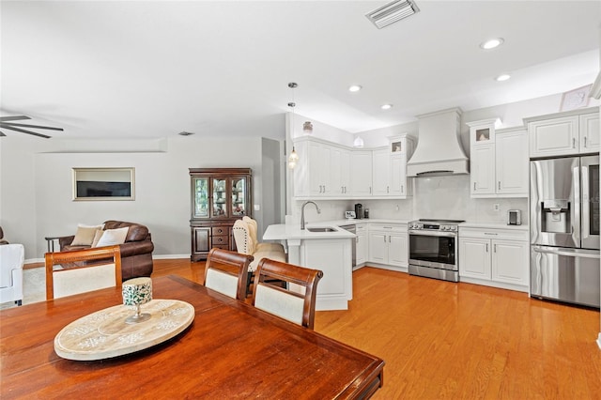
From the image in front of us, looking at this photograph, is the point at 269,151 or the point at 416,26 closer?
the point at 416,26

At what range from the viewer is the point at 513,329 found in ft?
8.54

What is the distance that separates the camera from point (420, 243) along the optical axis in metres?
4.39

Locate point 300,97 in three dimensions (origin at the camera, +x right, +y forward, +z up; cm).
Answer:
(-1, 374, 142)

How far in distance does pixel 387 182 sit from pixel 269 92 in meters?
2.68

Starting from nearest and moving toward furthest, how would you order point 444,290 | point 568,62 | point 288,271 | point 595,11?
point 288,271 < point 595,11 < point 568,62 < point 444,290

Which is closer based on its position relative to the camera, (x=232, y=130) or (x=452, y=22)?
(x=452, y=22)

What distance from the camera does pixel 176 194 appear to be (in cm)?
618

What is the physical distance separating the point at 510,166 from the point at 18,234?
9248mm

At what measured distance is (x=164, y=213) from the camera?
6168mm

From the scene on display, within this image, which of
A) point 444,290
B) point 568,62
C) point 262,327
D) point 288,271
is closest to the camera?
point 262,327

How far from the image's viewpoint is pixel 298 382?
78 cm

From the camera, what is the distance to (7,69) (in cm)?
283

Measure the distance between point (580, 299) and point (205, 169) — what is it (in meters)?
6.09

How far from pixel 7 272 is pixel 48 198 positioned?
11.7 feet

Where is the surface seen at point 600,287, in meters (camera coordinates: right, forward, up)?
(3.12, 2.83, -0.91)

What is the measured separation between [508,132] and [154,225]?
22.3ft

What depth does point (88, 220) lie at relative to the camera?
6039mm

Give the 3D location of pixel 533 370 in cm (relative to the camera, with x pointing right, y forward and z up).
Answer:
(170, 198, -124)

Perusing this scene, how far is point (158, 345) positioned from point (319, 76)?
9.77ft

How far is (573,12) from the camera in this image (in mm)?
2098

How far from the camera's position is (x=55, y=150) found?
5980 mm

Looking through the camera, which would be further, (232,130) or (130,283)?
(232,130)
